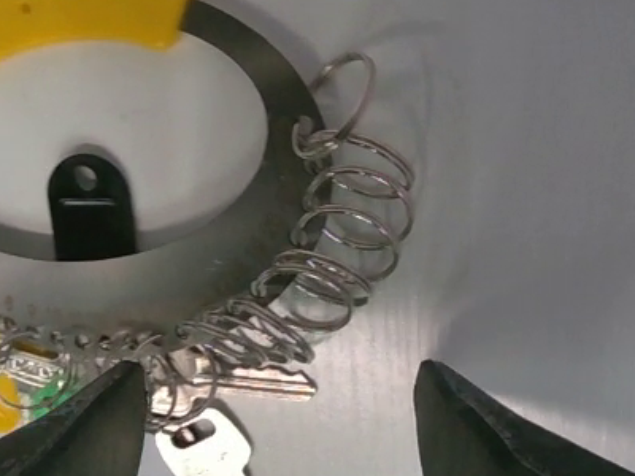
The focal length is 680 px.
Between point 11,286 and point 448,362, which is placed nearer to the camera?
point 448,362

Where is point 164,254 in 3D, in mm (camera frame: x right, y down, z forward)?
(-38, 4, 166)

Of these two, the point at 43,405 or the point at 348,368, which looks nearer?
the point at 348,368

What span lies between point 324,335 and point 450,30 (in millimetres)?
71

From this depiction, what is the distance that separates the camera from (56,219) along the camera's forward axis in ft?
0.563

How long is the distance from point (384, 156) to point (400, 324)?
0.040 metres

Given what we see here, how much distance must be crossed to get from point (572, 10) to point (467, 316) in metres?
0.062

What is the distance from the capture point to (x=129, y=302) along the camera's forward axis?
0.571ft

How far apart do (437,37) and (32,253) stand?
119 mm

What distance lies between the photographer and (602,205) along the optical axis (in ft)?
0.429

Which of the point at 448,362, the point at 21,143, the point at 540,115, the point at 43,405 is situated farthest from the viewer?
the point at 43,405

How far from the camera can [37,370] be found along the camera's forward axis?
7.42 inches

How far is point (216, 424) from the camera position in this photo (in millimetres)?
177

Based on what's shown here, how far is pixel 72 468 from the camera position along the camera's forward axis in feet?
0.298

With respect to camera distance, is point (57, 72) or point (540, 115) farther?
point (57, 72)

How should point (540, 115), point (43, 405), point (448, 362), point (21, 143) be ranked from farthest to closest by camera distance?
1. point (43, 405)
2. point (21, 143)
3. point (448, 362)
4. point (540, 115)

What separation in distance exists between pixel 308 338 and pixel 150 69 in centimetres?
7.2

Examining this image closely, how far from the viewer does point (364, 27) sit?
13.6 cm

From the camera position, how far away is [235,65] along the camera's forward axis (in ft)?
0.484

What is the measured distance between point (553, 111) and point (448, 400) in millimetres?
56

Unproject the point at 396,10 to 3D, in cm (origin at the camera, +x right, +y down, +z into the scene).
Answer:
(1.5, -4.3, 13.3)

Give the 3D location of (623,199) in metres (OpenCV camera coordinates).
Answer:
(0.056, -0.007, 0.129)

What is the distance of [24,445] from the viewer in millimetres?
92
